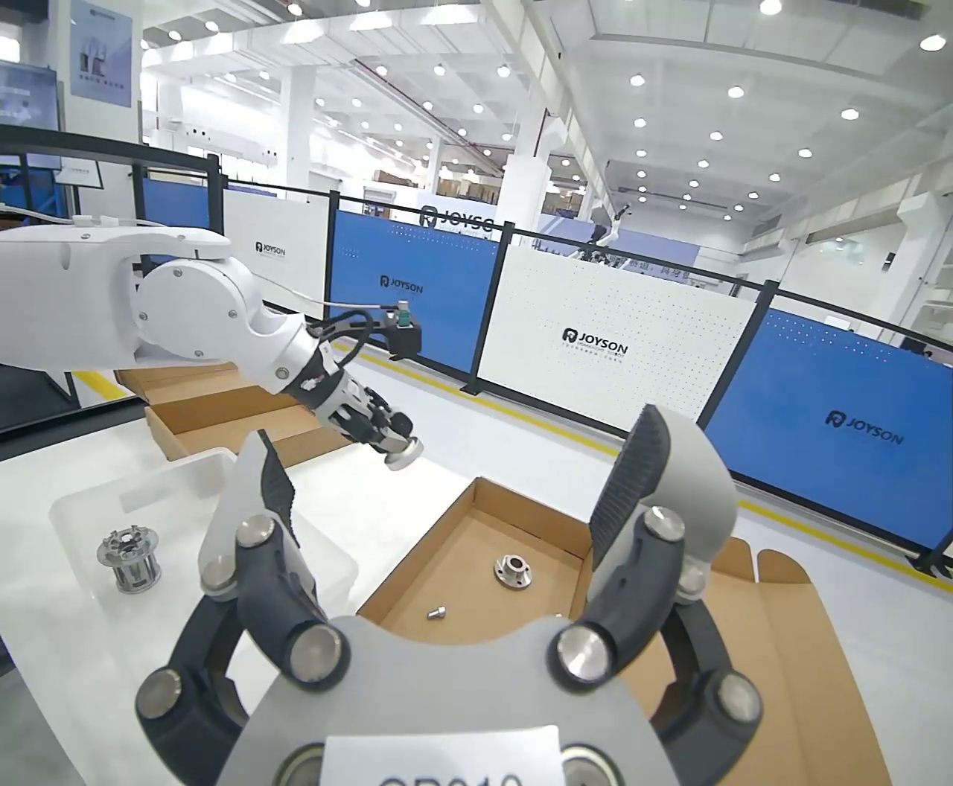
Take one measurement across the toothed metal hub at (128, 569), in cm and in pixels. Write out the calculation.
True size ≈ 7.0 cm
Endpoints: (126, 528), (130, 593)
Size in the image = sqrt((130 - 126)^2 + (593 - 528)^2) = 65 px
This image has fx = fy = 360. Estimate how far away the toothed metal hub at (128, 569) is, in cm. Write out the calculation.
Distance = focal length * true size / size in the image = 360 * 7.0 / 65 = 38.8 cm
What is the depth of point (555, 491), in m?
1.51
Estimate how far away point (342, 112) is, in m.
4.95
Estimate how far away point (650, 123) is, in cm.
387.4
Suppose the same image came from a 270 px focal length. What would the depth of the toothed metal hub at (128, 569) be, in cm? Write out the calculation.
Distance = focal length * true size / size in the image = 270 * 7.0 / 65 = 29.1 cm
